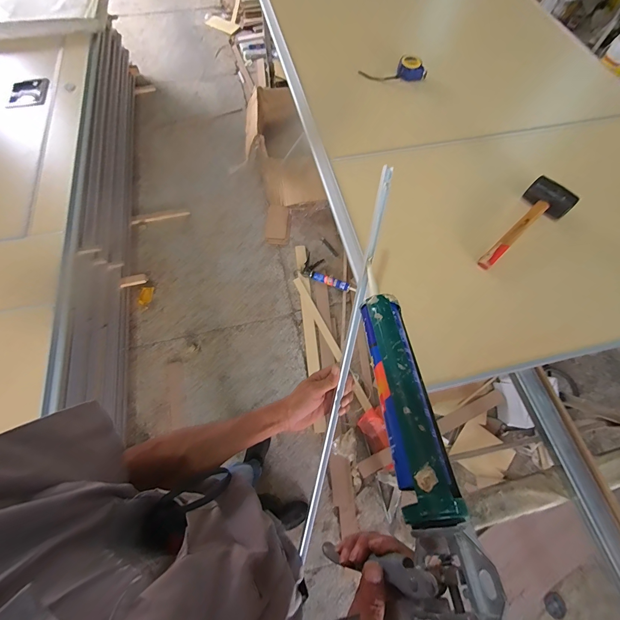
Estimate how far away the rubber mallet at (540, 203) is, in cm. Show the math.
Edge pixels: (562, 185), (480, 268)
Actual span ≈ 27.9 cm
Apparent span = √((562 − 480)² + (268 − 185)²) = 117 px
Focal length ≈ 300 px
Distance = focal length × actual span ÷ apparent span = 300 × 27.9 ÷ 117 = 71.5 cm
